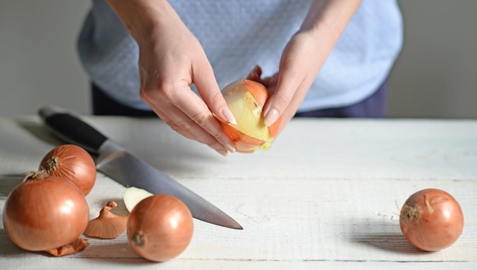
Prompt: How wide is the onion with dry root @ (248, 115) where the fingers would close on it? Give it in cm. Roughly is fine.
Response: approx. 8 cm

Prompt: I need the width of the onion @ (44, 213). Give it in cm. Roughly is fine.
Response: approx. 8 cm

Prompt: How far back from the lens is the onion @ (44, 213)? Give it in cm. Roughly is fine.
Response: approx. 85 cm

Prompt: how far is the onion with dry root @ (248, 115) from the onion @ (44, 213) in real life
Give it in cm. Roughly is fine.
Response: approx. 23 cm

